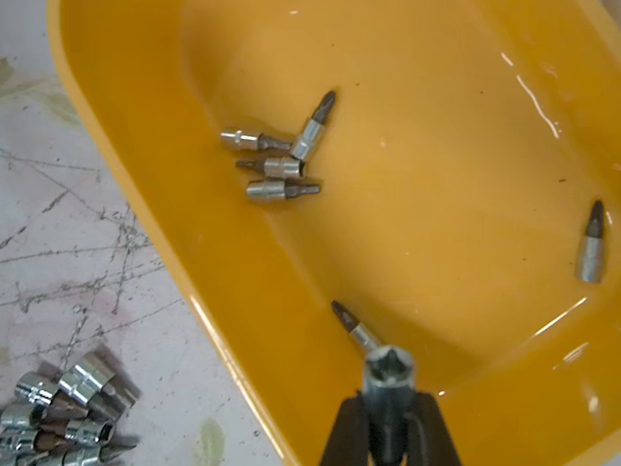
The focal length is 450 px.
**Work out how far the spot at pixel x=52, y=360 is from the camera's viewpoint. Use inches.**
10.6 inches.

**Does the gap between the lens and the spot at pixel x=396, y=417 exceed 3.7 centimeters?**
Yes.

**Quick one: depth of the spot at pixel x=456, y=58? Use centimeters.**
18.9 centimeters.

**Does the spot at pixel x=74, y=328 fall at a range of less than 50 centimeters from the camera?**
Yes.

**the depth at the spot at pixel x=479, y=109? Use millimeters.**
189 millimeters.

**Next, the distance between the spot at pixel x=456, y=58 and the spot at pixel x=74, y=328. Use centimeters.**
23.3 centimeters.

